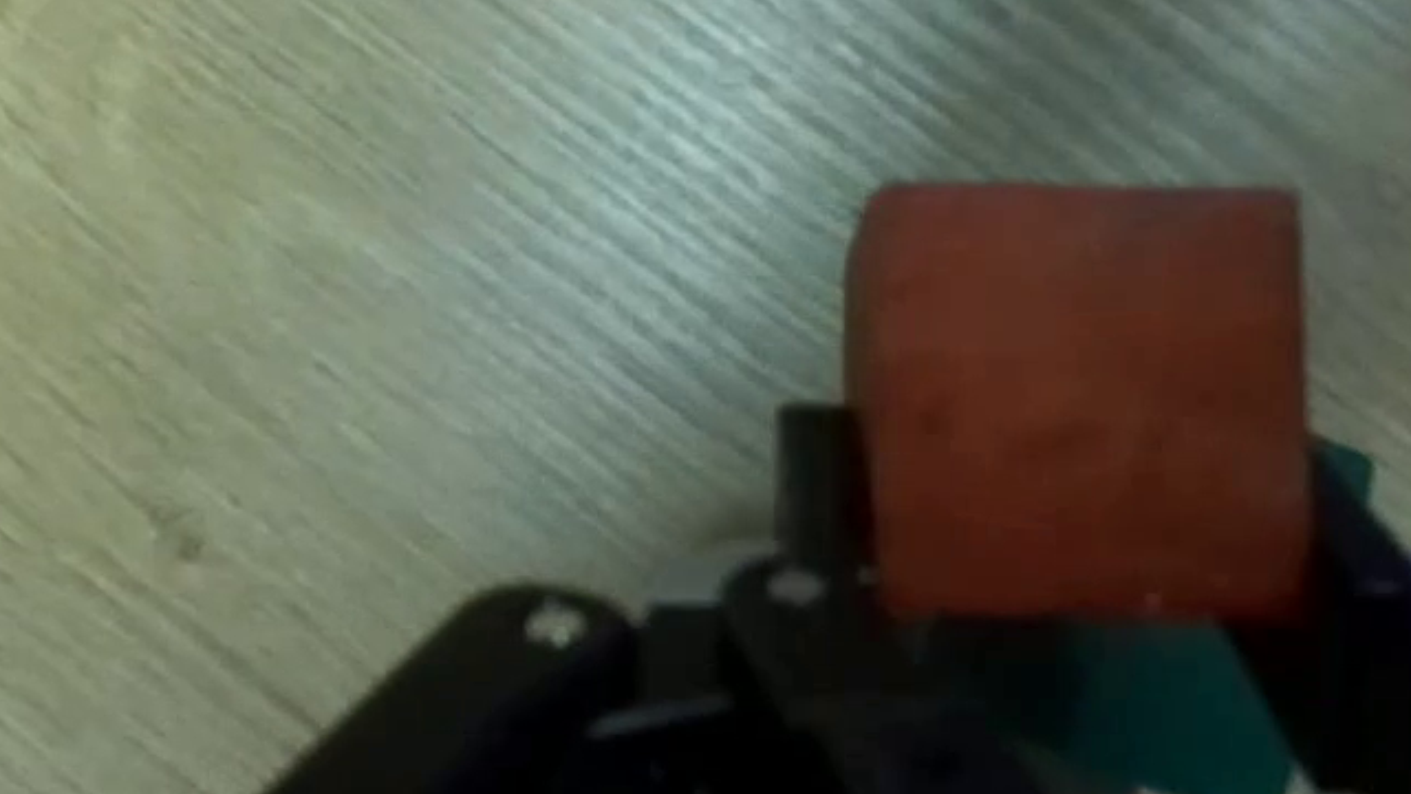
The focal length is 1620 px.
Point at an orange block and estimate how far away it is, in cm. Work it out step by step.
Pixel: (1070, 338)
Endpoints: (854, 403), (1304, 403)
Size in the image = 1304 − 854 = 450 px
Physical size ≈ 4.3 cm
Depth = focal length × physical size ÷ size in the image = 1620 × 4.3 ÷ 450 = 15.5 cm
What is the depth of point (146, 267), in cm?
25.8
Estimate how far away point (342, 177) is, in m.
0.26
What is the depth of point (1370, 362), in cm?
27.0
